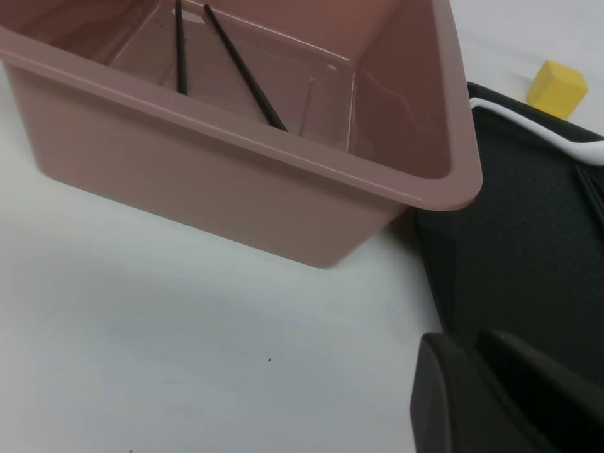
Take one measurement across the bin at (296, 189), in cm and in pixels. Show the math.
Actual size ≈ 20.2 cm
Edge pixels: (27, 133), (473, 133)
Size in pixels = 473 − 27 = 446 px
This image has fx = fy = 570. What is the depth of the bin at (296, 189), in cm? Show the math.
Depth = focal length × actual size ÷ size in pixels = 570 × 20.2 ÷ 446 = 25.8 cm
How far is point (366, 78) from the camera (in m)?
0.423
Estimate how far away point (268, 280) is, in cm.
28.4
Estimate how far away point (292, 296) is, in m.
0.282
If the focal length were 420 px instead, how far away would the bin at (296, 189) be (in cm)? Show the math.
Depth = focal length × actual size ÷ size in pixels = 420 × 20.2 ÷ 446 = 19.0 cm
